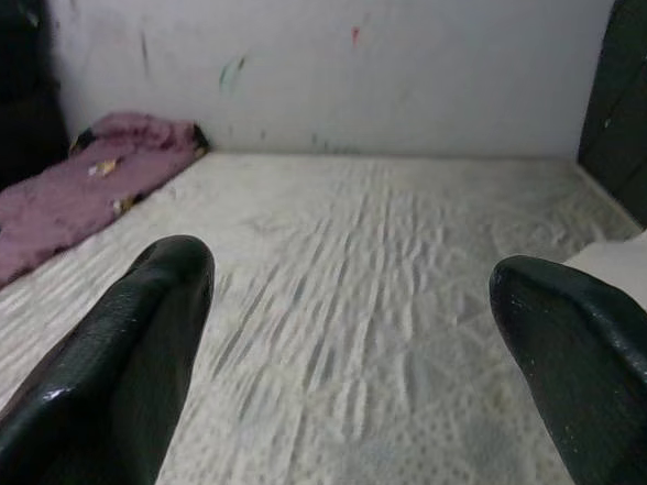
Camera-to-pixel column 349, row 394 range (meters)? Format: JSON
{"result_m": 0.61}
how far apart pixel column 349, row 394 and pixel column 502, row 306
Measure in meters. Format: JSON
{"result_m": 0.55}
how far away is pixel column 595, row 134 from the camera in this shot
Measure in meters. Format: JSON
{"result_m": 1.23}
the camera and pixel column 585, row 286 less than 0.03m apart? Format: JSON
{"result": false}
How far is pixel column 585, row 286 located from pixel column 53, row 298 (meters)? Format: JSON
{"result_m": 0.96}
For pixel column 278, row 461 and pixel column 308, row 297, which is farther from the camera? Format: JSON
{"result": "pixel column 308, row 297"}
